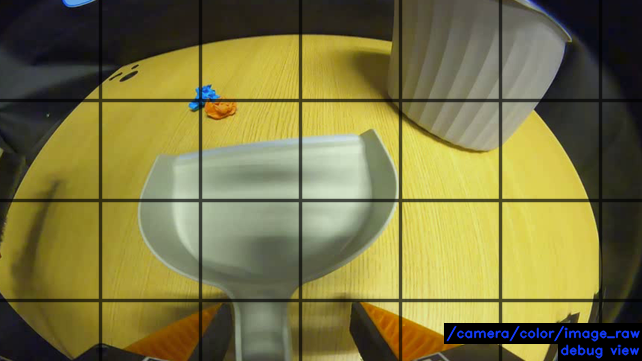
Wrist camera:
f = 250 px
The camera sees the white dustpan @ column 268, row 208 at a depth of 19 cm.
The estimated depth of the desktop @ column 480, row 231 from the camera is 19 cm.
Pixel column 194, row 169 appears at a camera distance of 20 cm.
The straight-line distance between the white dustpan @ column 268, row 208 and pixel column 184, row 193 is 8 cm.
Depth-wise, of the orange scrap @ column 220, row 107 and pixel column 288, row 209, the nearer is pixel column 288, row 209.
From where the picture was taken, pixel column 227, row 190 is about 19 cm away.
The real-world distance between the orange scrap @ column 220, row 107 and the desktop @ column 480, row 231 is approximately 31 cm.
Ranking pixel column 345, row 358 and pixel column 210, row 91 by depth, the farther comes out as pixel column 210, row 91.
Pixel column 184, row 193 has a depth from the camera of 19 cm.
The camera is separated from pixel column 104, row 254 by 15 cm.
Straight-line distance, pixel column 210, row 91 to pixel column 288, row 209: 22 cm.
